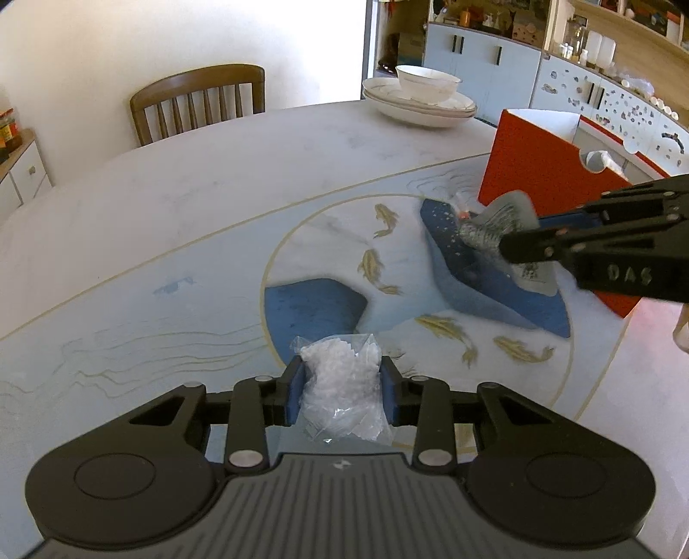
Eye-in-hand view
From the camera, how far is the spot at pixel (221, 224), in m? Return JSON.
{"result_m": 0.274}

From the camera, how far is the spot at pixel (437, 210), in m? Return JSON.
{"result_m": 0.302}

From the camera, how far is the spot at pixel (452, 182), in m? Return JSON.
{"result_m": 0.348}

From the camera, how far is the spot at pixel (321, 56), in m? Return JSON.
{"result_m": 1.015}

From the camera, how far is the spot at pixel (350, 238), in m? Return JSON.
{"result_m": 0.267}

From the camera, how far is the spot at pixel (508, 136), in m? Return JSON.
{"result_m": 0.254}

